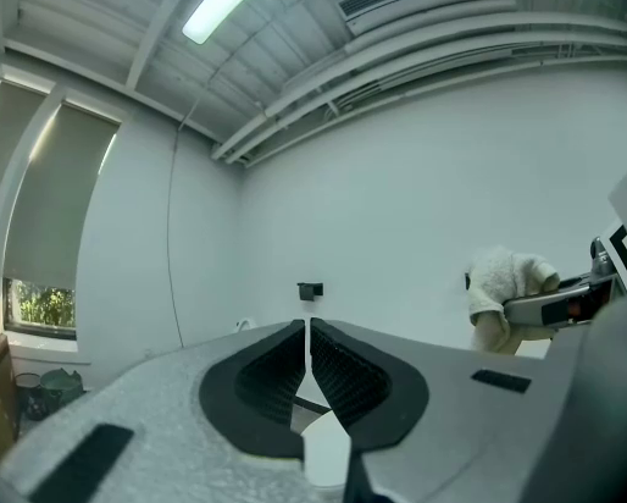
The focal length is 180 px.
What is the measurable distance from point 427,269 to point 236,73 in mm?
2196

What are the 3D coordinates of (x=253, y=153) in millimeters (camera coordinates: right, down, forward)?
(-776, -1264, 2092)

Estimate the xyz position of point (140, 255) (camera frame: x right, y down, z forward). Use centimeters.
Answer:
(-149.7, 8.1, 123.6)

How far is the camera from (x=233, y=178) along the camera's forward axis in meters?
2.06

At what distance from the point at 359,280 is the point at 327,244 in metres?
0.36

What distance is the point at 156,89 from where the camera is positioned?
1001 mm

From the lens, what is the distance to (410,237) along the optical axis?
44.01 inches

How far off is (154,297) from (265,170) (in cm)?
173.0

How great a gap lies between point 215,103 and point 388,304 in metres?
2.42

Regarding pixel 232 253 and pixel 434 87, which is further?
pixel 232 253

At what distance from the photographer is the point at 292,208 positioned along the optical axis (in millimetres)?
1655

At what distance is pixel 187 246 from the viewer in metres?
1.59

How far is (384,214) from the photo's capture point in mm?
1213

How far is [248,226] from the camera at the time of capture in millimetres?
1970

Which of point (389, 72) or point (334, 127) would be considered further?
point (334, 127)

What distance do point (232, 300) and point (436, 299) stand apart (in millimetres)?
1917

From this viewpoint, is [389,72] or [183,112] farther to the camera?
[183,112]

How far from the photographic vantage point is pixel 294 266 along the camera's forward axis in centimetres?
158.2

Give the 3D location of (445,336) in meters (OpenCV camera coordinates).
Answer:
(0.787, 0.521, 0.950)

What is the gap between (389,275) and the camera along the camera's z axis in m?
1.17

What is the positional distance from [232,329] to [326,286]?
4.203 feet
